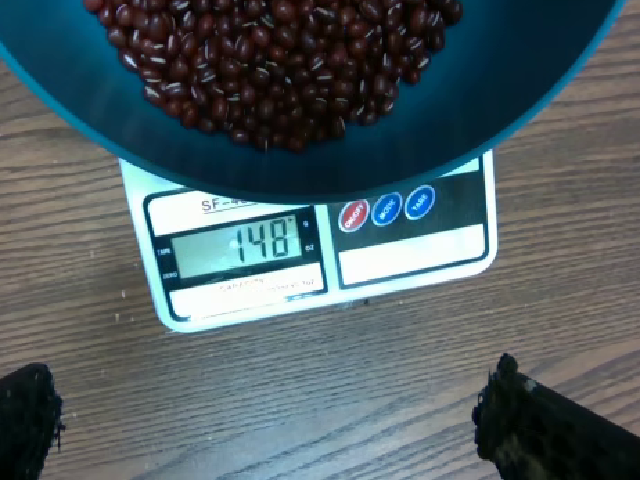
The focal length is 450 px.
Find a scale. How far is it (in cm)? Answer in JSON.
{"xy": [247, 260], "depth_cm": 19.0}
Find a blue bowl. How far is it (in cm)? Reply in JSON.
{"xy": [528, 35], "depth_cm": 12.4}
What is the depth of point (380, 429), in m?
0.220
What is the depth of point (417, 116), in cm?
14.8
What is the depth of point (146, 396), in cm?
21.1
